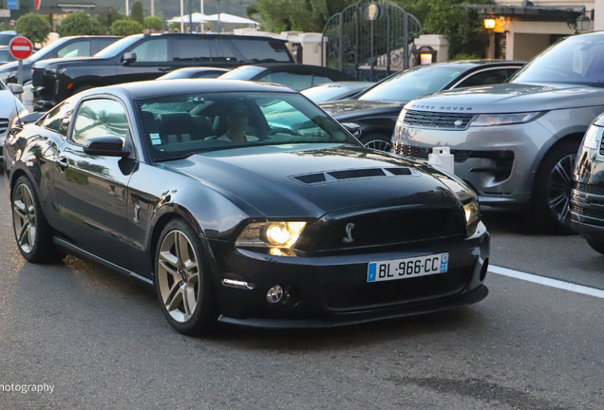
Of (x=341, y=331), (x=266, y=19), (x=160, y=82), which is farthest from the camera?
(x=266, y=19)

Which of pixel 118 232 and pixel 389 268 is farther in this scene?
pixel 118 232

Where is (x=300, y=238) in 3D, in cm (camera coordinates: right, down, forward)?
(-1, 17, 488)

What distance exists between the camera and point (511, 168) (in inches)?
324

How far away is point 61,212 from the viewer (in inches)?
267

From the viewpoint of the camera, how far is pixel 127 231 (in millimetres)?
5816

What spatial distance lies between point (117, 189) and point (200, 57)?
51.8ft

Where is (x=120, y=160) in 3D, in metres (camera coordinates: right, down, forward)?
(-1.17, -0.28, 6.07)

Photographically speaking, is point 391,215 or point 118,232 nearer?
point 391,215

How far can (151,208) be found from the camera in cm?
553

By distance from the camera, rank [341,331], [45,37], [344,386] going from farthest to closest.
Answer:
[45,37]
[341,331]
[344,386]

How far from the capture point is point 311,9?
117 ft

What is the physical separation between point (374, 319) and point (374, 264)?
1.03 ft

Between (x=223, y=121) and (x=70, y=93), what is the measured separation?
1438 centimetres

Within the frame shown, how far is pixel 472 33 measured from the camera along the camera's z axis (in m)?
26.1

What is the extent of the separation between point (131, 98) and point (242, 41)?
15985 mm

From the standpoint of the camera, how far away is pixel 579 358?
15.8 feet

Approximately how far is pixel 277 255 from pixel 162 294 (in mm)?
983

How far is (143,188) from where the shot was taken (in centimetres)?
565

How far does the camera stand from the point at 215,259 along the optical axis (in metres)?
5.00

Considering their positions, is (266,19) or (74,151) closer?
(74,151)

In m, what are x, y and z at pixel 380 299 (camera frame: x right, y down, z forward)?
(0.42, 0.51, 5.06)

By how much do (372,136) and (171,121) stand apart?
209 inches
